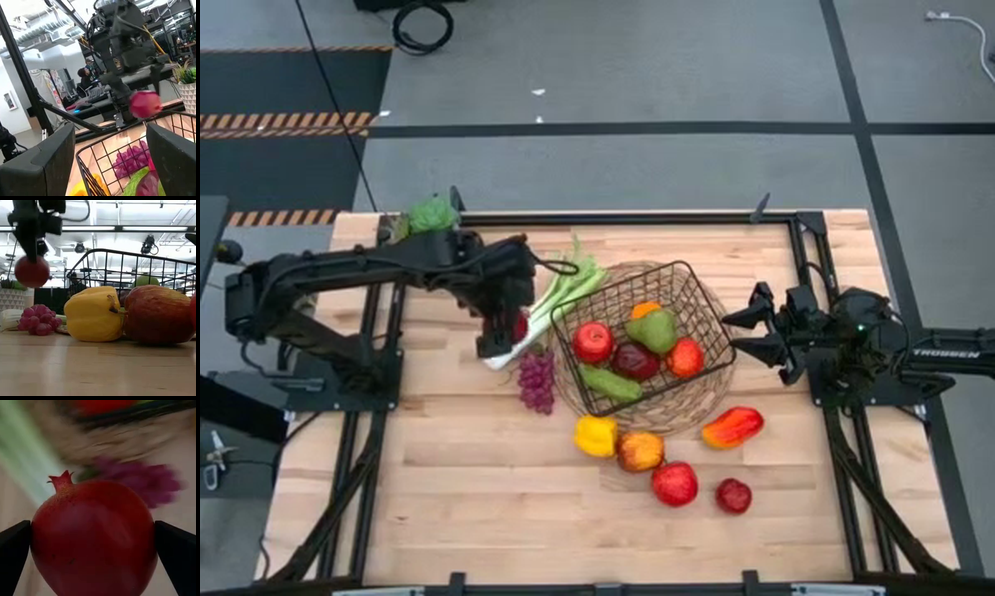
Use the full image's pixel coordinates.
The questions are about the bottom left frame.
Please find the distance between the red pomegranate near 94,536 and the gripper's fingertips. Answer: 2.8 cm
